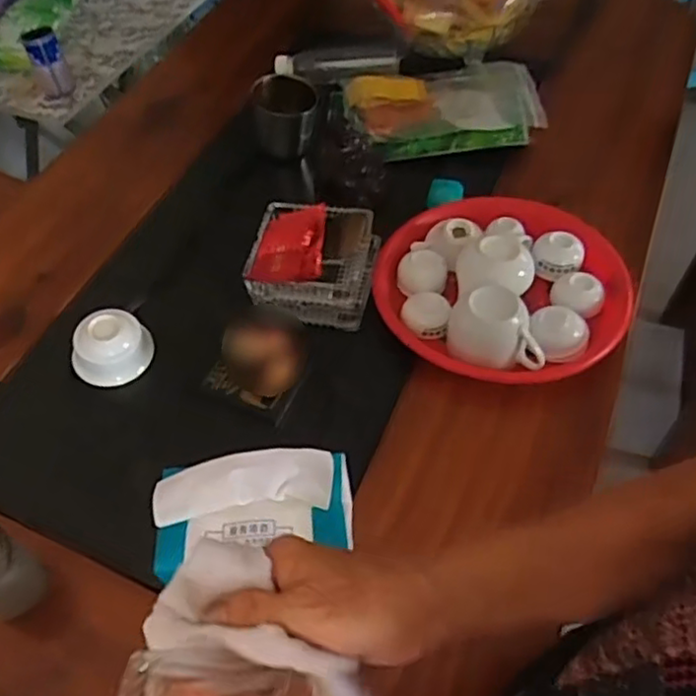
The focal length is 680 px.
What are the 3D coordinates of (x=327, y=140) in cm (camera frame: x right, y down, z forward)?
(-2.5, -24.6, 79.8)

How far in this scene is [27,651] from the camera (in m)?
0.535

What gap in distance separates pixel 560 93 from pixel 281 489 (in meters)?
0.711

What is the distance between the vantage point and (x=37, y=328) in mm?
752

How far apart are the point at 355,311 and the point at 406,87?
423 millimetres

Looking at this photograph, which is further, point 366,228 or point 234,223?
point 234,223

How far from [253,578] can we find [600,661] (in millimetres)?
167

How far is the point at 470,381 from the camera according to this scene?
65.9cm

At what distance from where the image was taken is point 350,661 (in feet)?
1.042

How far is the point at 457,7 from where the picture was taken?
89.1 cm

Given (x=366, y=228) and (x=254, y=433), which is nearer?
(x=254, y=433)

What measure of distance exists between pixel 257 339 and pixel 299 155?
33.2 centimetres

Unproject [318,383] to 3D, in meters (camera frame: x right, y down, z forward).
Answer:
(-0.029, 0.035, 0.666)

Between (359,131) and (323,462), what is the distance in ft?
1.548

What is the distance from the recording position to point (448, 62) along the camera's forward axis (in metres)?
0.956

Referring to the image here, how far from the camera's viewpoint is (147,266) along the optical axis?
0.774 m

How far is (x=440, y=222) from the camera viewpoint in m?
0.778

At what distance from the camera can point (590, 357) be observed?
668 millimetres

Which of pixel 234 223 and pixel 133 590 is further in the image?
pixel 234 223

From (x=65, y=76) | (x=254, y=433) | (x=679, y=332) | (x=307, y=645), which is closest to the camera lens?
(x=307, y=645)

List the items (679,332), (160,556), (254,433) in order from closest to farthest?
(160,556)
(254,433)
(679,332)

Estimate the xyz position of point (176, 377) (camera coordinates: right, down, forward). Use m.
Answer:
(-0.178, 0.030, 0.691)

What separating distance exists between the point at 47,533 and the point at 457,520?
1.233ft
